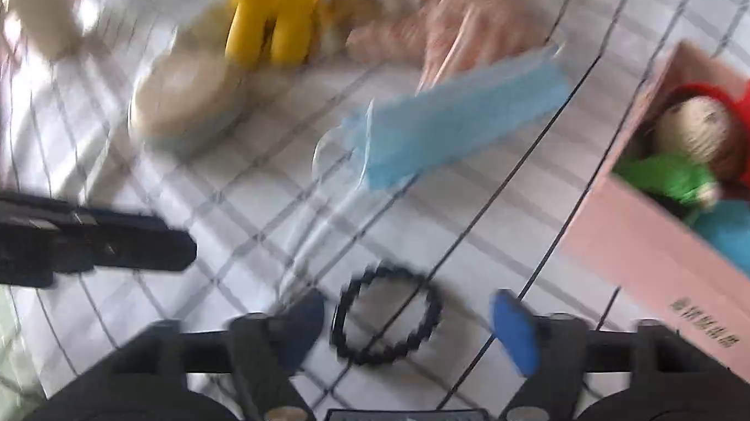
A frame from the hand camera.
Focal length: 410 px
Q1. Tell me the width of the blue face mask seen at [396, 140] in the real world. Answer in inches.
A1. Somewhere near 2.0 in.

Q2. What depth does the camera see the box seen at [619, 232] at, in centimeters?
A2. Close to 19.6 cm.

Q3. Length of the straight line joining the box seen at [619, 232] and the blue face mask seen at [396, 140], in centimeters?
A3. Looks like 14.0 cm.

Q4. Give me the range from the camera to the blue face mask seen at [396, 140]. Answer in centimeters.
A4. Maybe 24.8 cm.

